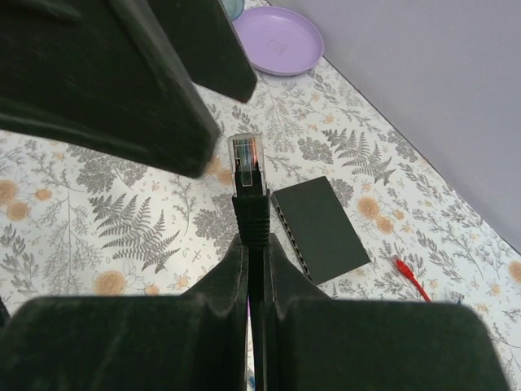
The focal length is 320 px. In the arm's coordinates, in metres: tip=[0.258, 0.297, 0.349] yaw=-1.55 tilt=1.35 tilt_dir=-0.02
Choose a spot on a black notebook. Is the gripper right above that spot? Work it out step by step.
Black notebook: pixel (328, 248)
Spot straight below the gripper: (257, 240)
Gap right in the image ≈ 0.156 m
Gap up in the image ≈ 0.106 m, ignoring height (the point only appears below the landing spot because of the viewpoint)
Image right, in the arm's axes = (cos(yaw), sin(yaw)) = (cos(-1.55), sin(-1.55)) = (0.021, -1.000)
Image up, in the arm's axes = (-sin(yaw), cos(yaw)) = (1.000, 0.021)
Move = gap right × image right + gap up × image up = 0.156 × (0.021, -1.000) + 0.106 × (1.000, 0.021) = (0.109, -0.154) m
New position = tip + move = (0.258, 0.297) + (0.109, -0.154) = (0.367, 0.143) m
Length of the move = √(0.109² + (-0.154)²) = 0.189 m
Lined up (within 0.02 m)? 0.189 ≥ 0.02, so no
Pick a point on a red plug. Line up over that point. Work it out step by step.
Red plug: pixel (404, 269)
Spot straight below the gripper: (257, 240)
Gap right in the image ≈ 0.287 m
Gap up in the image ≈ 0.082 m, ignoring height (the point only appears below the landing spot because of the viewpoint)
Image right, in the arm's axes = (cos(yaw), sin(yaw)) = (cos(-1.55), sin(-1.55)) = (0.021, -1.000)
Image up, in the arm's axes = (-sin(yaw), cos(yaw)) = (1.000, 0.021)
Move = gap right × image right + gap up × image up = 0.287 × (0.021, -1.000) + 0.082 × (1.000, 0.021) = (0.088, -0.285) m
New position = tip + move = (0.258, 0.297) + (0.088, -0.285) = (0.346, 0.012) m
Length of the move = √(0.088² + (-0.285)²) = 0.298 m
Lined up to begin with (within 0.02 m)? 0.298 ≥ 0.02, so no
